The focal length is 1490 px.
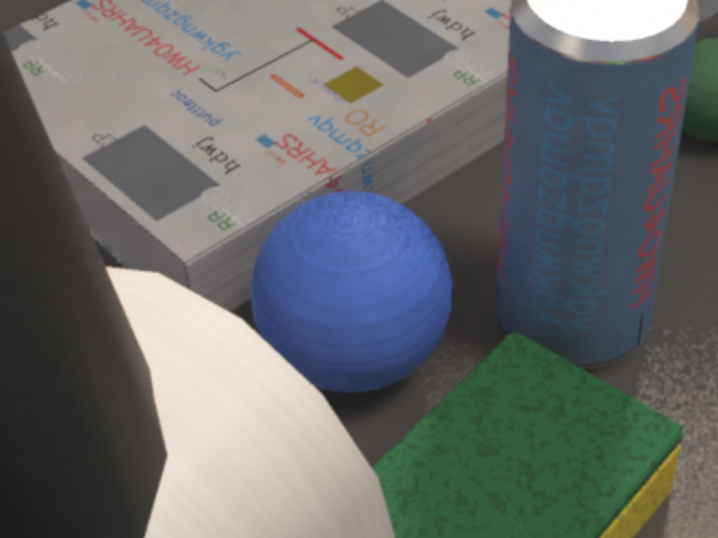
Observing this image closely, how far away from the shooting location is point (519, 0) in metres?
0.41

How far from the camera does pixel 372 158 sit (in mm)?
523

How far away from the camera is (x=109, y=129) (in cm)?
53.5

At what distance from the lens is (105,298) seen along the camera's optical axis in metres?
0.26

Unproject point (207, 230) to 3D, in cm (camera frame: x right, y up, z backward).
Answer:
(-5.0, 1.3, -49.6)

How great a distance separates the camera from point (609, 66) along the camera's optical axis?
0.40m

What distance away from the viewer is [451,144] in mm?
552

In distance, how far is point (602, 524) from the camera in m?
0.41

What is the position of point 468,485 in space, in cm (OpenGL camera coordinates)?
(3.1, -6.1, -42.1)

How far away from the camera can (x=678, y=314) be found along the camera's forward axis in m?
0.51

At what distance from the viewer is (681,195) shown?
1.804 ft
